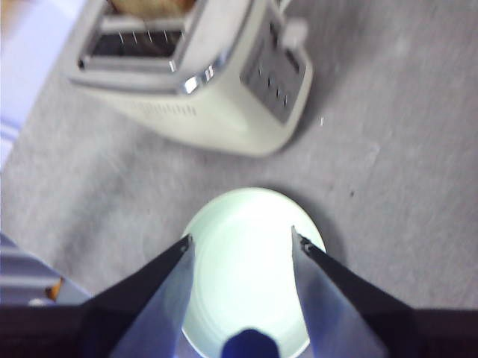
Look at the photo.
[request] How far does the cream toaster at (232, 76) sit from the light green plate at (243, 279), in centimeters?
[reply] 23.5
